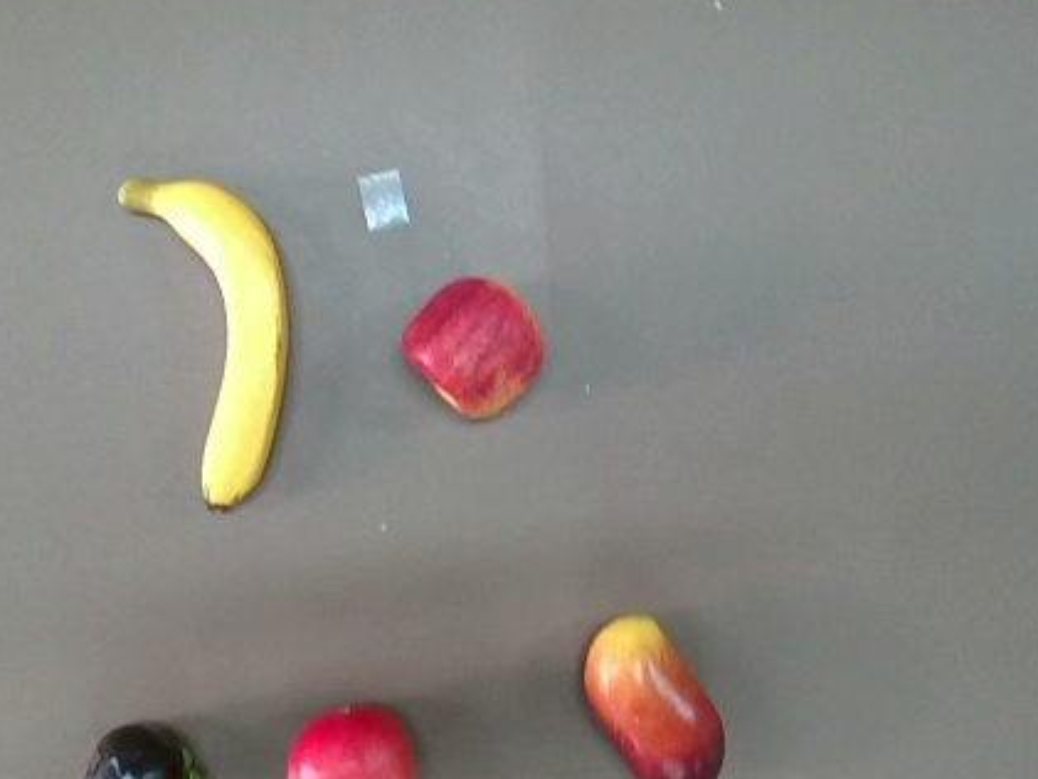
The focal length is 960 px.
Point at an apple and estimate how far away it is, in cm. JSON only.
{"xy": [474, 338], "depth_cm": 50.5}
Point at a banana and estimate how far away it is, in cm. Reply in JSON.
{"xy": [220, 228], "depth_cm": 52.1}
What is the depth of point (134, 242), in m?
0.552
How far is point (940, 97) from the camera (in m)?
0.540
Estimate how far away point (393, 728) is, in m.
0.570
